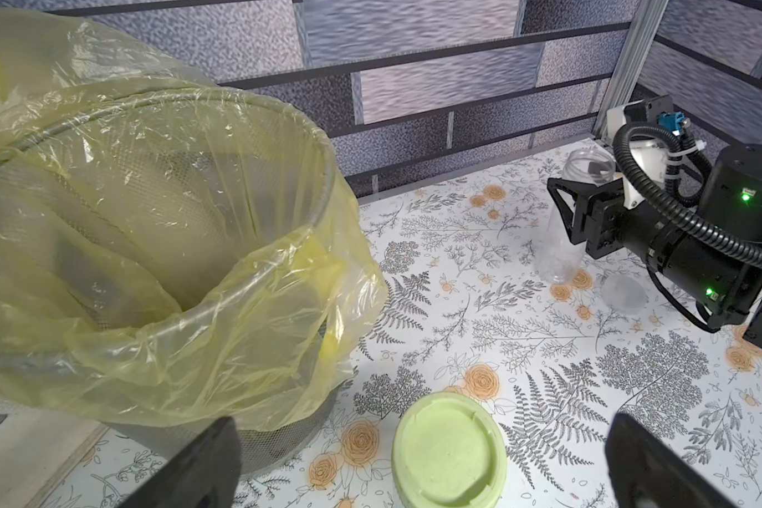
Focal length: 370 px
| gripper tip distance to the yellow plastic bag seen at (325, 162) | 194 millimetres |
